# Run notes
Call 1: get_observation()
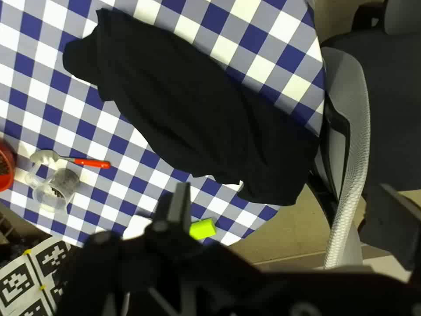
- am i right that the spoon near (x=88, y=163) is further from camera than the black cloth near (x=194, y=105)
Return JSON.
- {"result": true}
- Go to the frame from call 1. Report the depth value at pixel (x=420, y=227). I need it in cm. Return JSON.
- {"result_cm": 12.3}
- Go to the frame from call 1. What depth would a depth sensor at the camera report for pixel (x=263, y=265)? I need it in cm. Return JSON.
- {"result_cm": 186.0}
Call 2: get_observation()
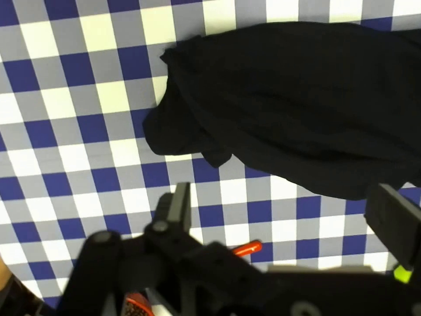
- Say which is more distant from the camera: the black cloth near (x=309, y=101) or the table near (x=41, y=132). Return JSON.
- {"result": "table"}
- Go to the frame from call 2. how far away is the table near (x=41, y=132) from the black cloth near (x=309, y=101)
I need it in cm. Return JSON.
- {"result_cm": 39.1}
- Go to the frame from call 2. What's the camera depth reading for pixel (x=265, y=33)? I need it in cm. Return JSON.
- {"result_cm": 39.9}
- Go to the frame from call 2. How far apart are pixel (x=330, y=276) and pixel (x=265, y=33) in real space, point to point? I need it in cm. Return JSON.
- {"result_cm": 36.1}
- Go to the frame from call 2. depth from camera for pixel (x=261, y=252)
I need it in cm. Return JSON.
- {"result_cm": 56.6}
